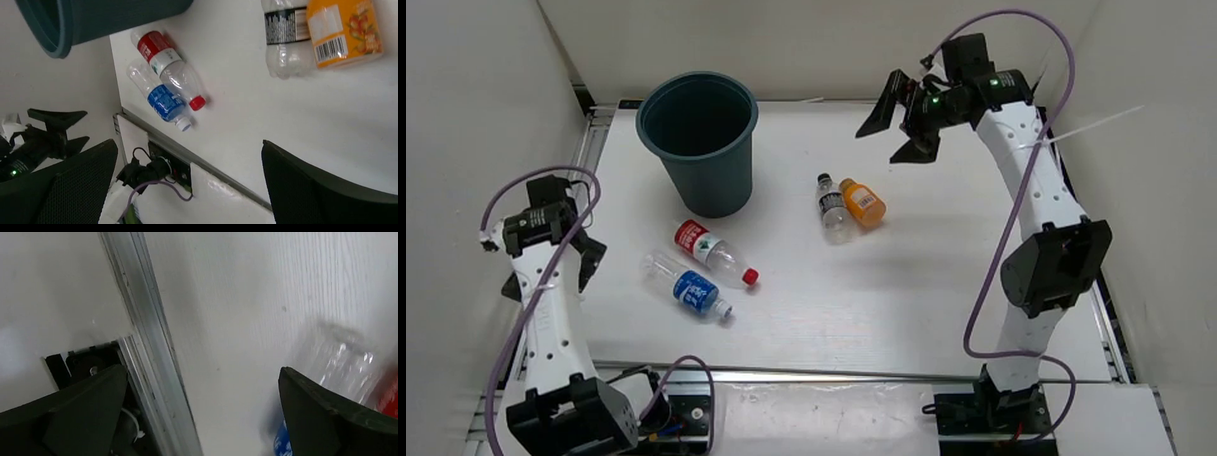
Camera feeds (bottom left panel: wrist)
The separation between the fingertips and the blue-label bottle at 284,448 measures 21 cm.
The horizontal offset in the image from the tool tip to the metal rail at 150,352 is 7 cm left.
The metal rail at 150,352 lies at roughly 34 cm from the camera.
